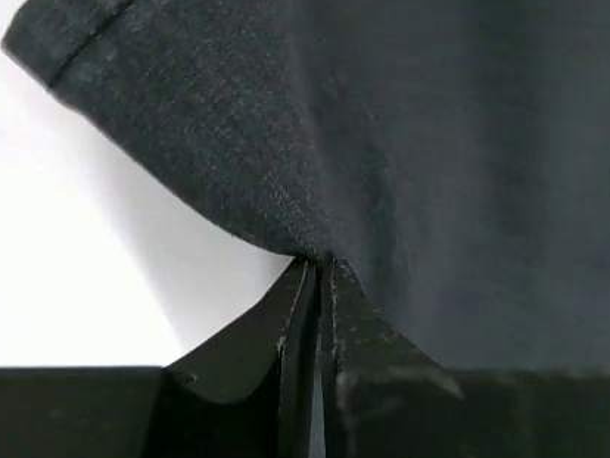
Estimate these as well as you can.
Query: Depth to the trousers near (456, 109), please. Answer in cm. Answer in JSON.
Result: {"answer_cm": 23.6}
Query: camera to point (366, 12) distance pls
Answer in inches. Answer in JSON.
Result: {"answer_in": 9.0}
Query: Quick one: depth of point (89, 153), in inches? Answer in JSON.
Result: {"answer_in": 8.8}
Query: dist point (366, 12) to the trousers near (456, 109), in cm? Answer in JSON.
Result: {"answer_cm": 5.4}
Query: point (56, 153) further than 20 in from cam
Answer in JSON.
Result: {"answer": false}
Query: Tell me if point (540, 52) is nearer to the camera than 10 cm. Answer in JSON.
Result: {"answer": false}
